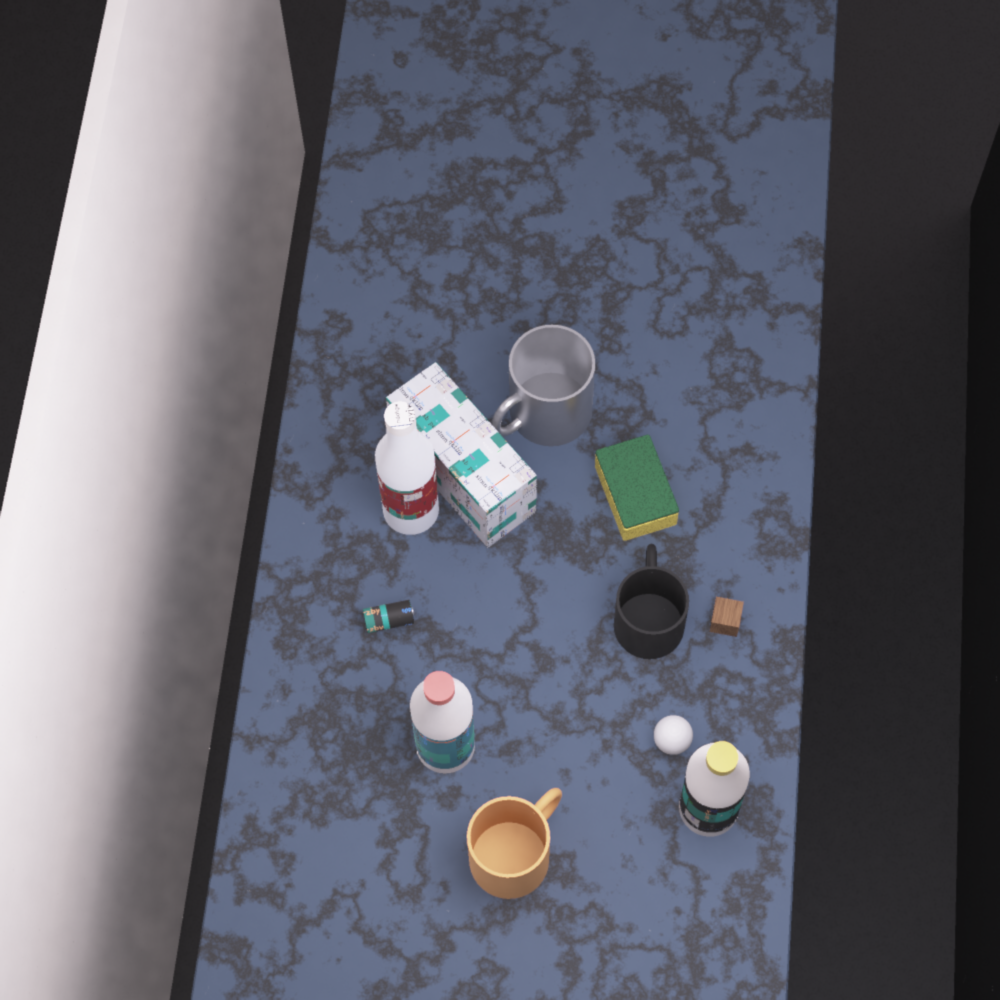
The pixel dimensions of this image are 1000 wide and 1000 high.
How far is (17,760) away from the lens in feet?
6.76

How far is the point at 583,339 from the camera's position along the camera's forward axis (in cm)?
237.6

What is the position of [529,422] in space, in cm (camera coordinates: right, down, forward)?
(3.2, -8.3, 240.9)

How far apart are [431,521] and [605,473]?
192 millimetres

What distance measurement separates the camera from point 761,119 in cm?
261.3

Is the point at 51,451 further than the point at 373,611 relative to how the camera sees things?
No

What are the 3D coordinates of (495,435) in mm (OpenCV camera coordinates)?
(-5, -67, 2347)

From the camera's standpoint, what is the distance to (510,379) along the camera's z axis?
2.38 meters

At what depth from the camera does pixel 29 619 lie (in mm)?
2059

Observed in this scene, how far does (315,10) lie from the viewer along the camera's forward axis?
3.58 metres

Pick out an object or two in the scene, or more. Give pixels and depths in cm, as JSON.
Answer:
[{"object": "box", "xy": [470, 457], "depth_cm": 233.7}]

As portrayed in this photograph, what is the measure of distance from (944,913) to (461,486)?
3.500 ft

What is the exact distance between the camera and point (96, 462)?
2.27m

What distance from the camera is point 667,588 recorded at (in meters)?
2.35

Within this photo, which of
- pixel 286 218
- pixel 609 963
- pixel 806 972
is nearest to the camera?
pixel 609 963

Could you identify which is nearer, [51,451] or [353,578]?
[51,451]

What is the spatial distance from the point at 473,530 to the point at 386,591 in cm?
11.4

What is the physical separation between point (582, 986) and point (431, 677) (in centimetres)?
34.8
